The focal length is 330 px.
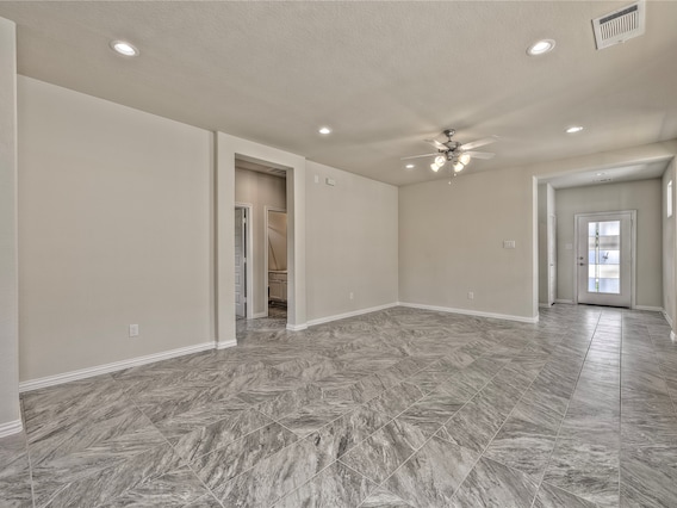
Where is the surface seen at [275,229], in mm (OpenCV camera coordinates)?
(-1575, -615, 8424)

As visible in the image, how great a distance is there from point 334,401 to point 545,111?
3.65 metres

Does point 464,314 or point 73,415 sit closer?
point 73,415

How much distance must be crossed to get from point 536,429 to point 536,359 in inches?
66.7

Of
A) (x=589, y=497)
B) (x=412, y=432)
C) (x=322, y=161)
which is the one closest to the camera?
(x=589, y=497)

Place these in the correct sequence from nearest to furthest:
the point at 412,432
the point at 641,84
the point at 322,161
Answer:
the point at 412,432, the point at 641,84, the point at 322,161

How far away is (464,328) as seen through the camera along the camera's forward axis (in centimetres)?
523

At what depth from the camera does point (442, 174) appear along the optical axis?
640 centimetres

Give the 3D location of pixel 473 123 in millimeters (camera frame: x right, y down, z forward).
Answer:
(1583, -1522, 3850)

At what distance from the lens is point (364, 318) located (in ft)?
19.8

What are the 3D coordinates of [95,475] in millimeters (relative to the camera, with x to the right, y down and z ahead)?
(-1347, 1231, 1866)

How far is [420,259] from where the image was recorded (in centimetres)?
715

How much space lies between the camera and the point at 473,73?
282cm

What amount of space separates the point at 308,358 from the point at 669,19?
4119 millimetres

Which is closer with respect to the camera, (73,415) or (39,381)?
(73,415)

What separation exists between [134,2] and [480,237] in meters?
5.88

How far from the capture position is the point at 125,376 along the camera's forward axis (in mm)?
3312

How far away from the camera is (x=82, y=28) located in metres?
2.33

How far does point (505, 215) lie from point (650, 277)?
3732 mm

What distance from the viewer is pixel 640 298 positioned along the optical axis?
6.87 m

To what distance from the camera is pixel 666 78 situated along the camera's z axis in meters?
2.85

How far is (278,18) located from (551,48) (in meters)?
2.00

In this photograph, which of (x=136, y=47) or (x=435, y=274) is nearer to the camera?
(x=136, y=47)
